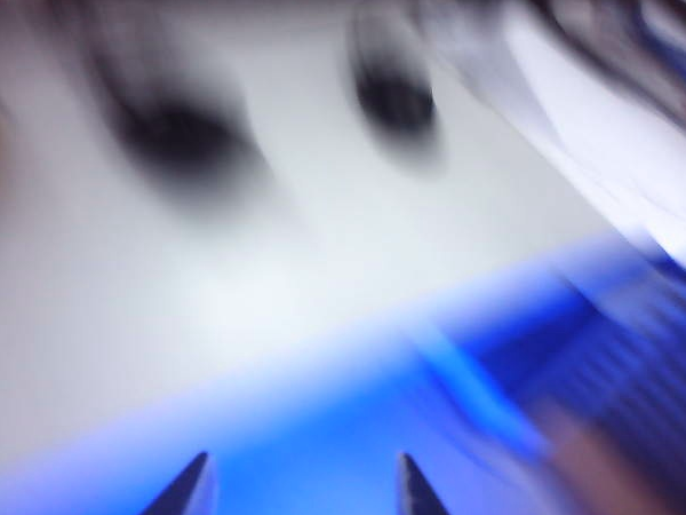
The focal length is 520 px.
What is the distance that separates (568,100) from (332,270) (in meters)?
0.423

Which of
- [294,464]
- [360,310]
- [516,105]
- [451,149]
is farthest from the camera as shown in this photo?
[516,105]

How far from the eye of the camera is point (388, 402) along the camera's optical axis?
283mm

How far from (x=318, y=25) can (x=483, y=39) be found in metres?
0.229

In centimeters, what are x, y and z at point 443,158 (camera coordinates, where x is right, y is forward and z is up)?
(8.8, 45.3, 8.7)

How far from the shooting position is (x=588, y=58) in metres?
0.688

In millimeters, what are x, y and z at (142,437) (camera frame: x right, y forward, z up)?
(-92, 242, -83)

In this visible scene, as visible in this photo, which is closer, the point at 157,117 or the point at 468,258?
the point at 157,117

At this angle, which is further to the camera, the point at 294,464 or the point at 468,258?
the point at 468,258

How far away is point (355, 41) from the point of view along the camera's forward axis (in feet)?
1.827

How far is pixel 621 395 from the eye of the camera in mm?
326

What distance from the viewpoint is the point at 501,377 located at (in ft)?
1.021

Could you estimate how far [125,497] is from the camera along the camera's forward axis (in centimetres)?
22.5

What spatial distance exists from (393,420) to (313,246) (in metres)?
0.125

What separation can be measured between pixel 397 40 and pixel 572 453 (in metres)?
0.471

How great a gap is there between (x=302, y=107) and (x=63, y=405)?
302 mm

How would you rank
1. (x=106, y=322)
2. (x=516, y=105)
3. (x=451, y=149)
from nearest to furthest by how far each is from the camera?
(x=106, y=322) → (x=451, y=149) → (x=516, y=105)

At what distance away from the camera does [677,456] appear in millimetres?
305

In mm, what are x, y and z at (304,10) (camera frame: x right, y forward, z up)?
(-40, 549, 260)

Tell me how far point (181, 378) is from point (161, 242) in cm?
9.2

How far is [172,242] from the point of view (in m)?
0.320

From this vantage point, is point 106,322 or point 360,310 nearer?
point 106,322

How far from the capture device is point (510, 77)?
0.600 meters
